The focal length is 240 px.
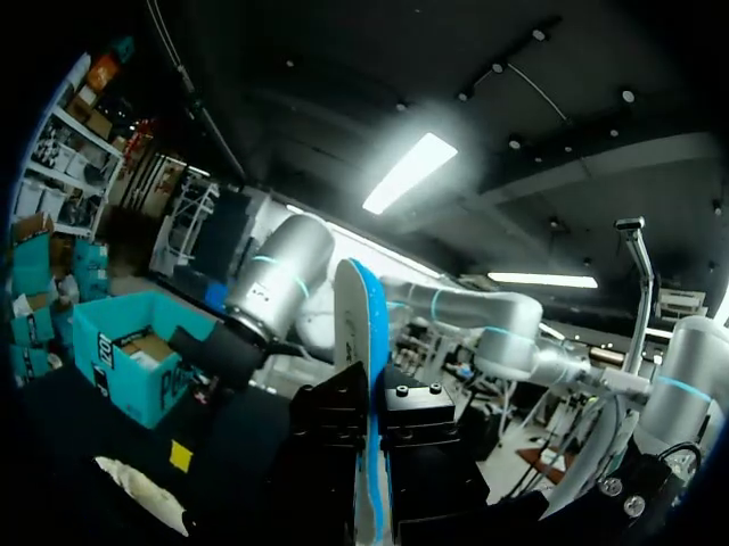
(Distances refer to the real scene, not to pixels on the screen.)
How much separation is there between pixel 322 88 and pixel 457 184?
1.959 meters

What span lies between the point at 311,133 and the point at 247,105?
1081 millimetres

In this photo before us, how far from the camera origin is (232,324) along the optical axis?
9.33 inches

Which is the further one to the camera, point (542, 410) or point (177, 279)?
point (542, 410)

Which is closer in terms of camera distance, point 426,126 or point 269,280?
point 269,280

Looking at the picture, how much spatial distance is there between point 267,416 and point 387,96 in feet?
8.367

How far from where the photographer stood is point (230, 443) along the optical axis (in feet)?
1.278

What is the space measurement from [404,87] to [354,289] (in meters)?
2.339

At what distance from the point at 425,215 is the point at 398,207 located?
52.4 centimetres

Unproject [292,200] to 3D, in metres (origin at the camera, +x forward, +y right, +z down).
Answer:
(4.419, -1.570, -1.562)

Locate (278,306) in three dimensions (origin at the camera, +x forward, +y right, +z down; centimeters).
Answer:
(27.1, -11.1, 3.2)

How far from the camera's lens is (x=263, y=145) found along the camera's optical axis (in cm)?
326.9

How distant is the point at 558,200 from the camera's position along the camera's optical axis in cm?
203.6

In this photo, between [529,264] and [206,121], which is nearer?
[206,121]

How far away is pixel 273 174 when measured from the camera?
4.197m

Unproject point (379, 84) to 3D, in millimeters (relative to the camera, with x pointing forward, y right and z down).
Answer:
(1715, 78, -1831)

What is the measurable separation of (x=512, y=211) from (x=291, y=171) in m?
3.716

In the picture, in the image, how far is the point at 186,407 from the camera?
402 millimetres

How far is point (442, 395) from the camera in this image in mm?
80

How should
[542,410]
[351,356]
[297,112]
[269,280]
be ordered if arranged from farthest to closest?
[542,410] > [297,112] > [269,280] > [351,356]

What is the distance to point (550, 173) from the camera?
5.000 feet

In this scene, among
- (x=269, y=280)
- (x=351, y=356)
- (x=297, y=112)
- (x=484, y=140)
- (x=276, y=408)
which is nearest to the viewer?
(x=351, y=356)

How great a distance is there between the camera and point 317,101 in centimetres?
214.2
